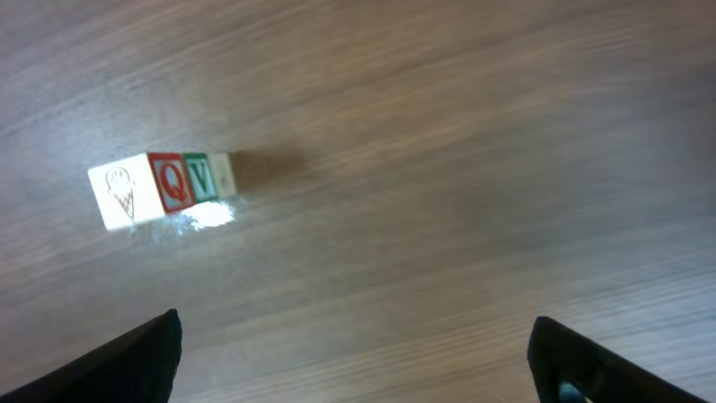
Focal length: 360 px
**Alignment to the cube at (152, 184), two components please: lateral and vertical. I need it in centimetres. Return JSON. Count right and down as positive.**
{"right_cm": -8.9, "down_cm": -1.1}

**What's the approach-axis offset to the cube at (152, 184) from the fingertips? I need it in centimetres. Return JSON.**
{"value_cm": 7.5}

